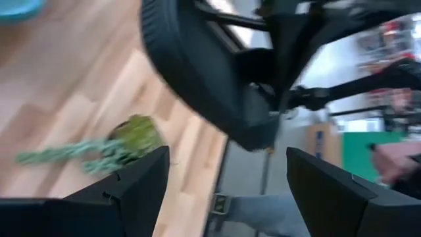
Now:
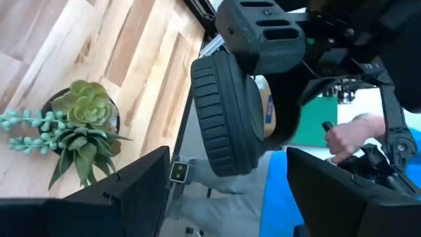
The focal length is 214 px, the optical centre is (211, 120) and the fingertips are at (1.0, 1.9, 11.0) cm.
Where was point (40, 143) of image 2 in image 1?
[103, 165]
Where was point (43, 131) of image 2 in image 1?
[105, 155]
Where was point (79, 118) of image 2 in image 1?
[133, 145]
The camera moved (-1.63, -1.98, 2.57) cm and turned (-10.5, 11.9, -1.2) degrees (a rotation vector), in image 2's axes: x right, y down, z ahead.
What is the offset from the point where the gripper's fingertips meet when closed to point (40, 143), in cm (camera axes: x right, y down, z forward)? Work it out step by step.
Match in image 1: (103, 165)
Lens distortion: small
Without the rotation = (103, 165) rotated by (10.5, -11.9, 1.2) degrees = (42, 125)
Parallax in y = 125 - 143 = -18 px
Pixels from centre = 125 - 120 = 5 px
Depth = (focal length * move down - pixels from centre * move ahead) / parallax = (214 * (-1.98) - 5 * 2.57) / (-18) = (-423.72 - 12.85) / (-18) = -436.57 / (-18) = 24.3 cm
Right of the camera ≈ -19.8 cm
Down from the camera ≈ 2.7 cm
From the fingertips = (right, down, depth) - fingertips = (-19.8, 2.7, 24.3) - (1.0, 1.9, 11.0) = (-20.8, 0.8, 13.3) cm
Between the fingers? no
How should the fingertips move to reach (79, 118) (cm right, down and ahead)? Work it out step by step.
Match in image 1: (133, 145)
Lens distortion: small
Without the rotation = (133, 145) rotated by (10.5, -11.9, 1.2) degrees = (78, 104)
Parallax in y = 104 - 118 = -14 px
Pixels from centre = 104 - 120 = -16 px
Depth = (focal length * move down - pixels from centre * move ahead) / parallax = (214 * (-1.98) - (-16) * 2.57) / (-14) = (-423.72 - (-41.12)) / (-14) = -382.6 / (-14) = 27.3 cm
Right of the camera ≈ -17.0 cm
Down from the camera ≈ -0.3 cm
From the fingertips = (right, down, depth) - fingertips = (-17.0, -0.3, 27.3) - (1.0, 1.9, 11.0) = (-18.0, -2.2, 16.3) cm
Between the fingers? no
